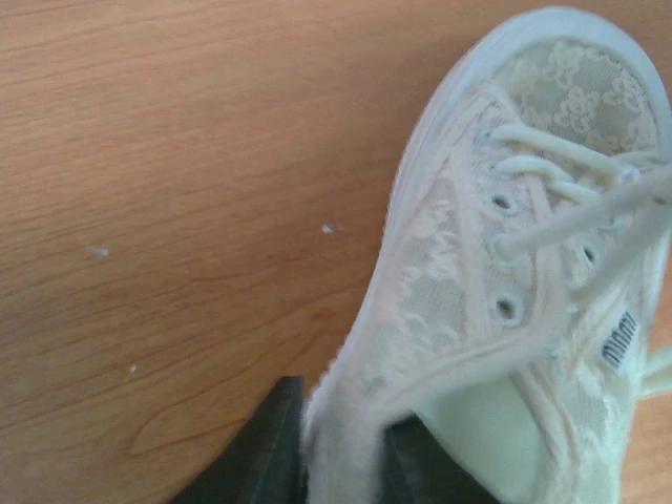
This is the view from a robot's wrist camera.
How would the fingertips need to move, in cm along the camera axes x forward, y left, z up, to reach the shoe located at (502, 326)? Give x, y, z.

0.2, -4.0, 1.7

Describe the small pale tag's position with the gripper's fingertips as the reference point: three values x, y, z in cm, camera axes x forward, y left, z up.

1.2, -7.5, 1.0

